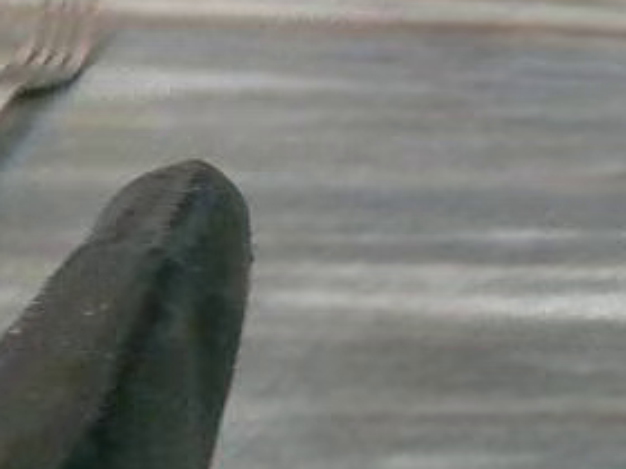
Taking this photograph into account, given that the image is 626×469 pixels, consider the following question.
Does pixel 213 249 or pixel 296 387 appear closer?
pixel 213 249

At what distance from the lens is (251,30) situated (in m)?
0.334

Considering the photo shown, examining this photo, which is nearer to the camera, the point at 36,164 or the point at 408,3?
the point at 36,164

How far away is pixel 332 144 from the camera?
0.903ft

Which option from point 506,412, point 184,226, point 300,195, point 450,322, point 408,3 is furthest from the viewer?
point 408,3

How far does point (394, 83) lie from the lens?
303 millimetres

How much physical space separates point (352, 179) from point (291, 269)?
42mm

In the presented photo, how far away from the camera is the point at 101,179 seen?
0.259m

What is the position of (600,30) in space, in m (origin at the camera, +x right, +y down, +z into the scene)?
(0.113, -0.081, 0.340)

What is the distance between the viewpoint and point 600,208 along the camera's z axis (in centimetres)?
24.8

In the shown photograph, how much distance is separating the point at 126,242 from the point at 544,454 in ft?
0.425

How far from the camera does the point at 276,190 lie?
0.839ft

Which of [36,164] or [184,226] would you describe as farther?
[36,164]

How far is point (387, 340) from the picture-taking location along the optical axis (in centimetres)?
21.0

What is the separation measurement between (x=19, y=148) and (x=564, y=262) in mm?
161

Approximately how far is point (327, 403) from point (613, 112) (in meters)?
0.155

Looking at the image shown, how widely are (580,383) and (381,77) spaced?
0.475 ft

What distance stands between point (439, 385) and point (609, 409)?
37 mm

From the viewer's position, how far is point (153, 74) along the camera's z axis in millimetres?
307

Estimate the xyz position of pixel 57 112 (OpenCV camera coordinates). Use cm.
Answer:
(-8.0, -3.9, 28.7)

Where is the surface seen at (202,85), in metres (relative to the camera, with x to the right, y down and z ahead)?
(-0.037, -0.050, 0.302)

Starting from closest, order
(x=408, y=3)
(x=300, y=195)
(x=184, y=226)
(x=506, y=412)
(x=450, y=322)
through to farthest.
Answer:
(x=184, y=226) < (x=506, y=412) < (x=450, y=322) < (x=300, y=195) < (x=408, y=3)

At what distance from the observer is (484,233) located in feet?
0.788
